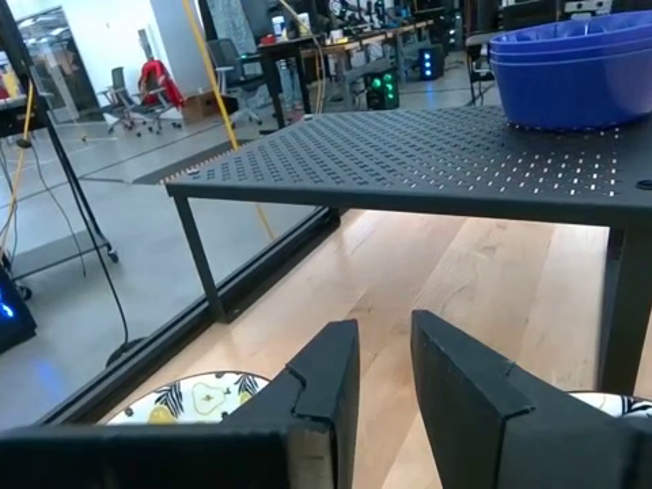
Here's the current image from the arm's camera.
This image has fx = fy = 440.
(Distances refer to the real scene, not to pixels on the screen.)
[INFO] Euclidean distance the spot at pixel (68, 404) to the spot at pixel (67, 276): 2.5 metres.
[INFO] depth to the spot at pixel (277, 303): 0.4 metres.
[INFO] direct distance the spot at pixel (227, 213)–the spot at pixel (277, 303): 2.3 metres.
